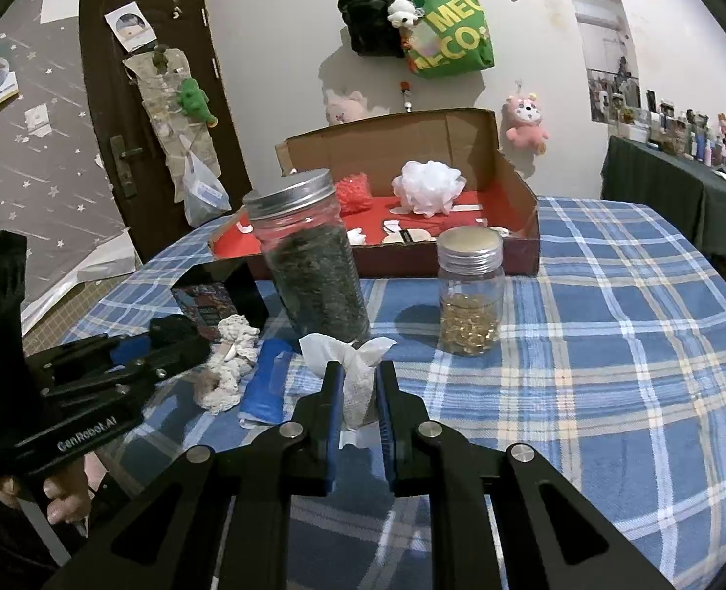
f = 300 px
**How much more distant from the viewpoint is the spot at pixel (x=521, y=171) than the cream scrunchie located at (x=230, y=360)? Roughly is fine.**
The spot at pixel (x=521, y=171) sits 35 inches further back.

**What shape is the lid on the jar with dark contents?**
Round and flat

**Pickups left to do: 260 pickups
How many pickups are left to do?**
There are 260 pickups left to do.

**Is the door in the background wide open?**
No, the door appears to be shut.

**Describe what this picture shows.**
A black gripper holds a white tissue over a table with a blue plaid cloth, where two lidded jars stand in front of an open cardboard box.

